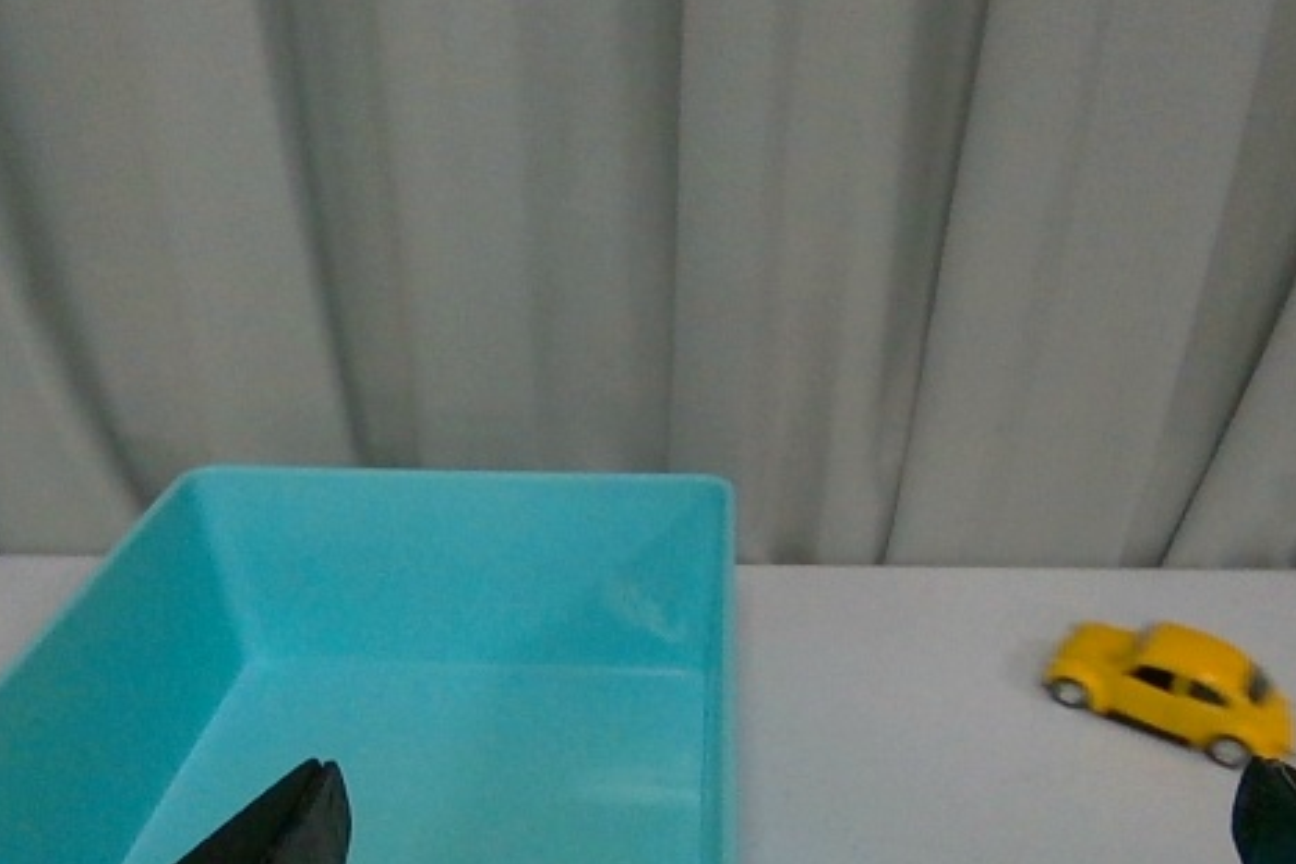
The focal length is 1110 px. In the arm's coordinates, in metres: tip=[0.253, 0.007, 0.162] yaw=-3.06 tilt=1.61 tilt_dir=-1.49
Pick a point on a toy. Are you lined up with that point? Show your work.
Toy: at (1170, 688)
Going straight down, the gripper lands: below the picture
Gap right in the picture ≈ 0.212 m
Gap up in the picture ≈ 0.314 m
Picture right, in the arm's axes = (cos(yaw), sin(yaw)) = (cos(-3.06), sin(-3.06)) = (-0.997, -0.082)
Picture up, in the arm's axes = (-sin(yaw), cos(yaw)) = (0.082, -0.997)
Move = gap right × picture right + gap up × picture up = 0.212 × (-0.997, -0.082) + 0.314 × (0.082, -0.997) = (-0.186, -0.330) m
Target = tip + move = (0.253, 0.007) + (-0.186, -0.330) = (0.067, -0.323) m
Distance to move = √((-0.186)² + (-0.330)²) = 0.379 m
Lined up (within 0.02 m)? 0.379 ≥ 0.02, so no
